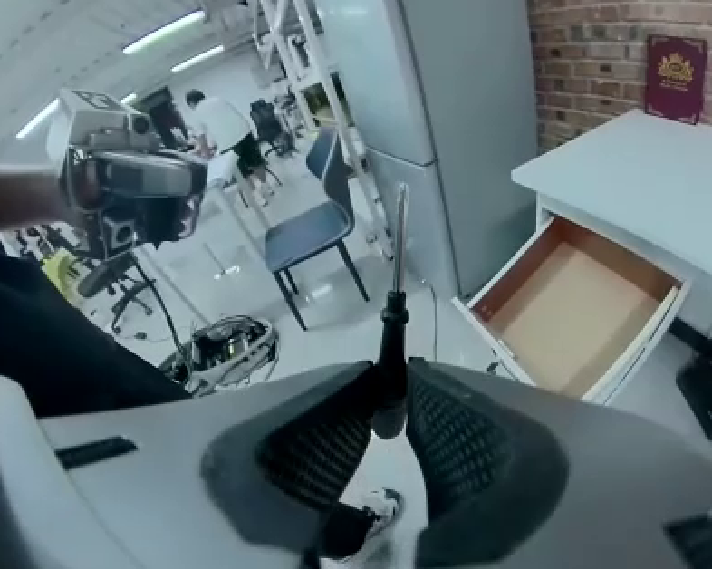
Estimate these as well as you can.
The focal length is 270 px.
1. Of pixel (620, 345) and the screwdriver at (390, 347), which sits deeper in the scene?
Pixel (620, 345).
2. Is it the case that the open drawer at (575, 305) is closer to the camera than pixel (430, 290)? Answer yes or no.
Yes.
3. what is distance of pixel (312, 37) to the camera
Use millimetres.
783 millimetres.
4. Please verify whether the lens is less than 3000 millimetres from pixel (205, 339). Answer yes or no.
Yes.
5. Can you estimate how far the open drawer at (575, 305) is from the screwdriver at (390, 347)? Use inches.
22.3 inches.
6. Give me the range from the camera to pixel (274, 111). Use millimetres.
4018 millimetres.
